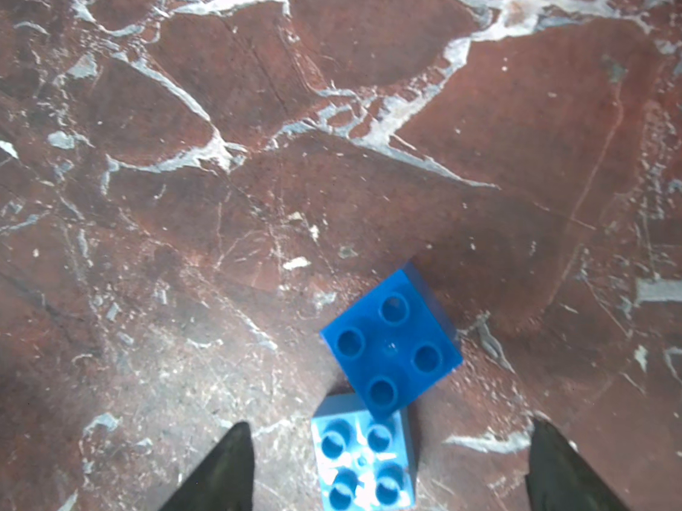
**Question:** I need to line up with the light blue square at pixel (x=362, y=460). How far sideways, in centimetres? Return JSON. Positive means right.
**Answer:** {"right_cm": -1}

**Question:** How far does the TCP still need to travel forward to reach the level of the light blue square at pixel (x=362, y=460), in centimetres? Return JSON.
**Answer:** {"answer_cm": 3}

